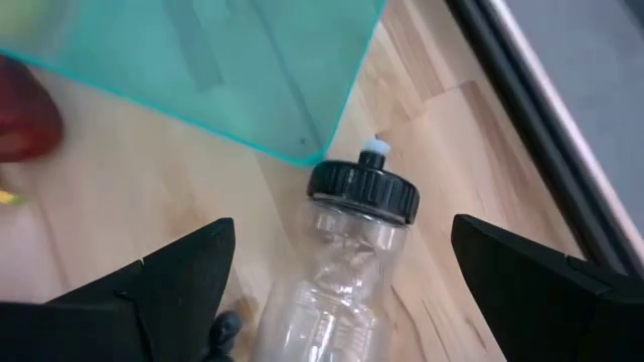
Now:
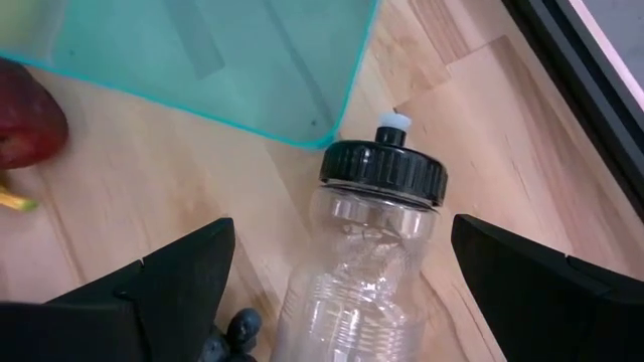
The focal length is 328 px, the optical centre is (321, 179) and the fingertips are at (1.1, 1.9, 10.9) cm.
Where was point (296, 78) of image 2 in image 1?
[289, 100]
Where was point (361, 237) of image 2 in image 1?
[341, 248]
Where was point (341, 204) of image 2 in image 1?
[325, 217]
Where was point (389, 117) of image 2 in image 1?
[371, 142]
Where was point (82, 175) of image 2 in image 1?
[73, 175]
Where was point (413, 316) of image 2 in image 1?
[383, 318]
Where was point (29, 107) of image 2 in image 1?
[28, 105]
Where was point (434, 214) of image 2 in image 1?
[406, 230]
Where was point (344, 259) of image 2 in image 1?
[325, 267]
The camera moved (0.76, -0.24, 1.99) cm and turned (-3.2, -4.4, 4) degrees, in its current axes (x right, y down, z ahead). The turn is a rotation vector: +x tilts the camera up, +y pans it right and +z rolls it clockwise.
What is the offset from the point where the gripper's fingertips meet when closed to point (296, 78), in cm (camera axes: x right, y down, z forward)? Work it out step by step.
In image 1: (289, 100)
Lens distortion: small
Without the rotation = (289, 100) rotated by (3.2, 4.4, -4) degrees = (308, 82)
Parallax in x = 308 - 296 = 12 px
Pixels from centre = 308 - 321 = -13 px
Depth = (focal length * move right - pixels from centre * move ahead) / parallax = (328 * 0.76 - (-13) * 1.99) / 12 = (249.28 - (-25.87)) / 12 = 275.15 / 12 = 22.9 cm
Right of the camera = (x - centre x) * depth / focal length = (296 - 321) * 22.9 / 328 = -1.7 cm
Down from the camera = (y - centre y) * depth / focal length = (78 - 179) * 22.9 / 328 = -7.1 cm
From the fingertips = (right, down, depth) - fingertips = (-1.7, -7.1, 22.9) - (1.1, 1.9, 10.9) = (-2.8, -9.0, 12.0) cm
Is that point where the fingertips would close? no
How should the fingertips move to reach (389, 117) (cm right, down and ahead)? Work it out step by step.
In image 1: (371, 142)
Lens distortion: small
Without the rotation = (371, 142) rotated by (3.2, 4.4, -4) degrees = (394, 118)
Parallax in x = 394 - 389 = 5 px, too small to triangulate
Estimated depth ~ 17.8 cm
Right of the camera = (x - centre x) * depth / focal length = (389 - 321) * 17.8 / 328 = 3.7 cm
Down from the camera = (y - centre y) * depth / focal length = (117 - 179) * 17.8 / 328 = -3.4 cm
From the fingertips = (right, down, depth) - fingertips = (3.7, -3.4, 17.8) - (1.1, 1.9, 10.9) = (2.6, -5.3, 6.9) cm
Is that point where the fingertips would close? no
